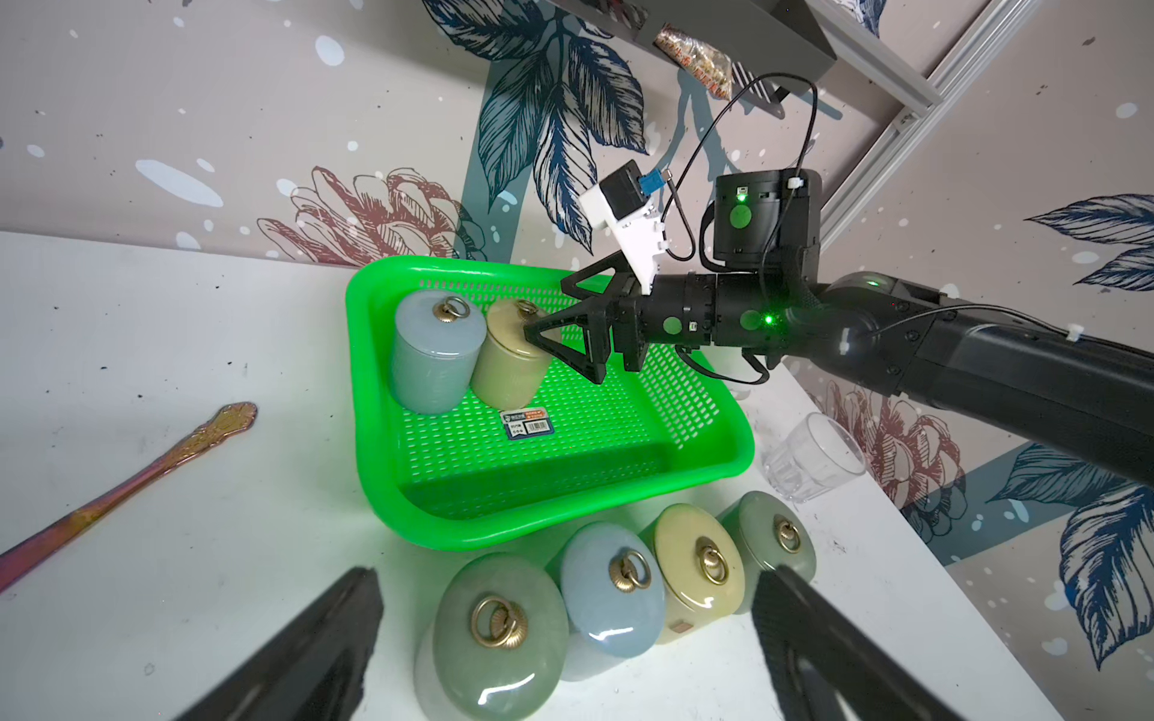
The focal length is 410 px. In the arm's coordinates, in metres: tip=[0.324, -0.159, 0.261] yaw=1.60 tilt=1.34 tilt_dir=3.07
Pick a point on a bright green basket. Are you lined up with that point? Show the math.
Bright green basket: at (651, 434)
Where the gripper would land if it went straight down: below the picture
Error right in the picture ≈ 0.210 m
Error up in the picture ≈ 0.275 m
Picture right, in the arm's axes = (cos(yaw), sin(yaw)) = (cos(1.60), sin(1.60)) = (-0.029, 1.000)
Picture up, in the arm's axes = (-sin(yaw), cos(yaw)) = (-1.000, -0.029)
Move = error right × picture right + error up × picture up = 0.210 × (-0.029, 1.000) + 0.275 × (-1.000, -0.029) = (-0.281, 0.202) m
Target = tip + move = (0.324, -0.159) + (-0.281, 0.202) = (0.043, 0.043) m
Length of the move = √((-0.281)² + 0.202²) = 0.346 m
Lined up (within 0.02 m)? 0.346 ≥ 0.02, so no
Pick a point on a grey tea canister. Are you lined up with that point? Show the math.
Grey tea canister: at (439, 339)
Where the gripper would land if it went straight down: below the picture
Error right in the picture ≈ -0.056 m
Error up in the picture ≈ 0.229 m
Picture right, in the arm's axes = (cos(yaw), sin(yaw)) = (cos(1.60), sin(1.60)) = (-0.029, 1.000)
Picture up, in the arm's axes = (-sin(yaw), cos(yaw)) = (-1.000, -0.029)
Move = error right × picture right + error up × picture up = -0.056 × (-0.029, 1.000) + 0.229 × (-1.000, -0.029) = (-0.227, -0.063) m
Target = tip + move = (0.324, -0.159) + (-0.227, -0.063) = (0.097, -0.222) m
Length of the move = √((-0.227)² + (-0.063)²) = 0.236 m
Lined up (within 0.02 m)? 0.236 ≥ 0.02, so no
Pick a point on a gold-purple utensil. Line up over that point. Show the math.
Gold-purple utensil: at (234, 419)
Where the gripper would land if it went straight down: below the picture
Error right in the picture ≈ -0.191 m
Error up in the picture ≈ 0.175 m
Picture right, in the arm's axes = (cos(yaw), sin(yaw)) = (cos(1.60), sin(1.60)) = (-0.029, 1.000)
Picture up, in the arm's axes = (-sin(yaw), cos(yaw)) = (-1.000, -0.029)
Move = error right × picture right + error up × picture up = -0.191 × (-0.029, 1.000) + 0.175 × (-1.000, -0.029) = (-0.169, -0.196) m
Target = tip + move = (0.324, -0.159) + (-0.169, -0.196) = (0.155, -0.355) m
Length of the move = √((-0.169)² + (-0.196)²) = 0.259 m
Lined up already (within 0.02 m)? 0.259 ≥ 0.02, so no
